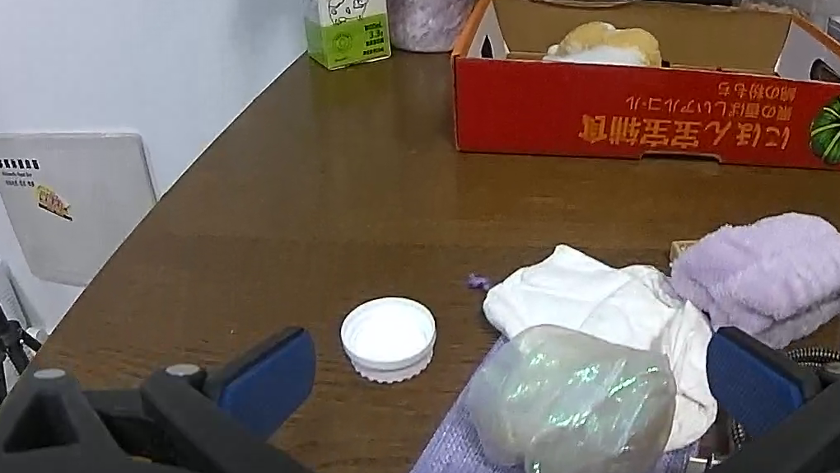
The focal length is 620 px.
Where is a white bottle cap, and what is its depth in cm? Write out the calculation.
Position in the image: (387, 338)
Edges: (340, 340), (435, 340)
Size in the image = 435 - 340 = 95 px
Real size ≈ 4.1 cm
Distance from the camera = focal length * real size / size in the image = 620 * 4.1 / 95 = 26.8 cm
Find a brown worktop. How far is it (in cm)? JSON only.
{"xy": [318, 208], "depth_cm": 37.6}
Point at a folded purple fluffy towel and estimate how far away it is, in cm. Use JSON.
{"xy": [771, 270], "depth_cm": 24.0}
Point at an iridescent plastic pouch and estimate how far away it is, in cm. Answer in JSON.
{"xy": [581, 423], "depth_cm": 17.1}
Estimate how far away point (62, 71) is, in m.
0.799
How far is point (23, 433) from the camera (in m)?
0.065
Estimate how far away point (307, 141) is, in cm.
46.0
